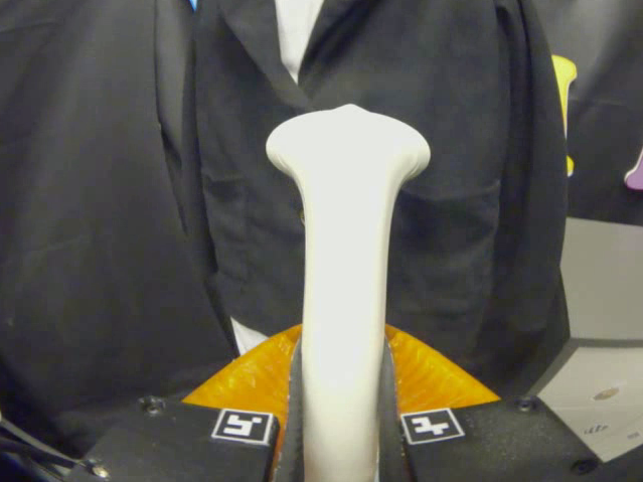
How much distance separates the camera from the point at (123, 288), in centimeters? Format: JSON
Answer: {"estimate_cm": 91.4}
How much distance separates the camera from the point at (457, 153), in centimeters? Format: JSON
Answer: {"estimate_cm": 25.3}
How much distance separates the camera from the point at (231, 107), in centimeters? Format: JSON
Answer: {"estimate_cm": 33.9}
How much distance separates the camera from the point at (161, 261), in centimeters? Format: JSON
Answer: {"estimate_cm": 103.0}
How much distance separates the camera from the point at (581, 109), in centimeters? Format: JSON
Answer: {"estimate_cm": 48.9}
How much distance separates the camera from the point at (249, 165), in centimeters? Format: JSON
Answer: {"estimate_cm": 35.9}
